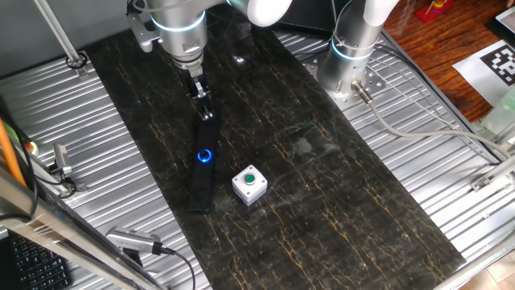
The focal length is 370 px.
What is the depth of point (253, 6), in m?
0.62
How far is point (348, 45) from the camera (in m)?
1.04
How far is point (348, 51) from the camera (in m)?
1.06
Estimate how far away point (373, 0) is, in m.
0.88
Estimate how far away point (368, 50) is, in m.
1.06
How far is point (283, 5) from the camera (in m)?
0.65
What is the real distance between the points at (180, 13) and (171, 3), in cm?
2.6
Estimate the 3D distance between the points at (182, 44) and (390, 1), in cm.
53.3
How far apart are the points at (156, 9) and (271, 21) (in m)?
0.20
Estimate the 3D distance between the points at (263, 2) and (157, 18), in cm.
20.0
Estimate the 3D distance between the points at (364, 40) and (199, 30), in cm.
50.6
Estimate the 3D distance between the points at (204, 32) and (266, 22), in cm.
14.7
